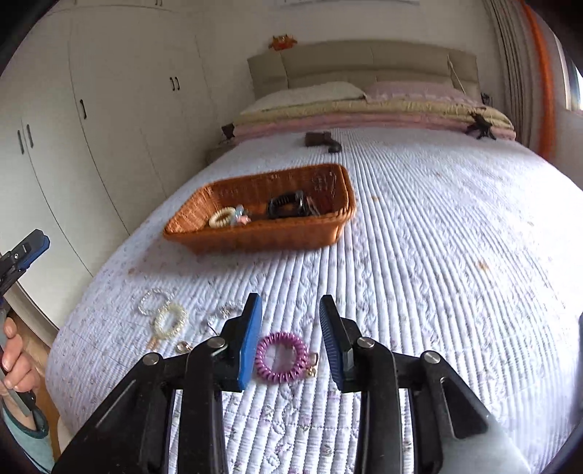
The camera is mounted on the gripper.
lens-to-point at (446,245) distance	0.258 meters
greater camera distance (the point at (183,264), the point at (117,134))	the point at (117,134)
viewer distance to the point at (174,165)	1.412 meters
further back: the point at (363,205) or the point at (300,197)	the point at (363,205)
